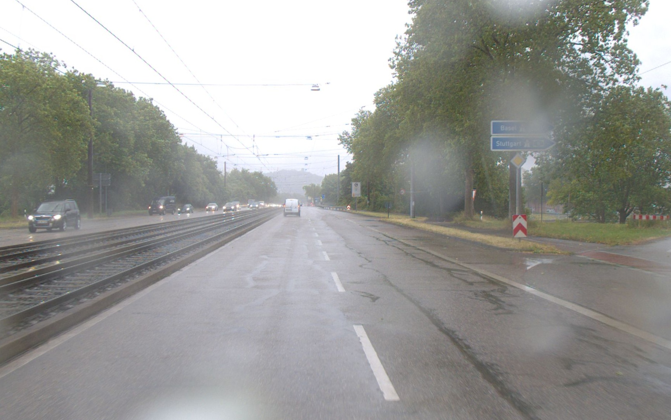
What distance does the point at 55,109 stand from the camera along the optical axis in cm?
5209

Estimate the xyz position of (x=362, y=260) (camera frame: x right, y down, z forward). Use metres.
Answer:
(0.75, 1.30, 17.09)

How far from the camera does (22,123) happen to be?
171 feet

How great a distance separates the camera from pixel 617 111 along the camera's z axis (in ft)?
114

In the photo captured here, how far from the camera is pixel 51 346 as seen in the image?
6.73 meters

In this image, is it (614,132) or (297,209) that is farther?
(297,209)

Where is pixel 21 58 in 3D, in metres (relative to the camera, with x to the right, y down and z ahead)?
(-27.37, -12.54, 54.53)

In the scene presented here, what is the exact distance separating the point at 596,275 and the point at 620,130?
26497 mm

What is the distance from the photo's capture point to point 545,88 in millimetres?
29033

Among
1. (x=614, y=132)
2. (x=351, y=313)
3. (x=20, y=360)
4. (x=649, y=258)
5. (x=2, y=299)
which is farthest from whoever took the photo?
(x=614, y=132)

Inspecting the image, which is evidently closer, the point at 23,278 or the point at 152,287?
the point at 152,287

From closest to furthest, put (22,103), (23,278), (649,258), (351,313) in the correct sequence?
(351,313) → (23,278) → (649,258) → (22,103)

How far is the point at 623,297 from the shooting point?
10662mm

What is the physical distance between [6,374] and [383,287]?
7040mm

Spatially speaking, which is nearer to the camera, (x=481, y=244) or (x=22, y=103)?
(x=481, y=244)

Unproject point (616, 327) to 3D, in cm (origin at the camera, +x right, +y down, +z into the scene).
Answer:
(360, 143, 800)

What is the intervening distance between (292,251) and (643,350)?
13906 millimetres

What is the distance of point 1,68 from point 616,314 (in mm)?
52680

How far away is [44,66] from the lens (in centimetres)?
4796

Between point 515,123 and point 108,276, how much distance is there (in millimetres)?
16540

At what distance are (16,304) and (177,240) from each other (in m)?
15.8

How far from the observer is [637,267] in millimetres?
16028

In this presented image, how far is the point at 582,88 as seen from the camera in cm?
3384
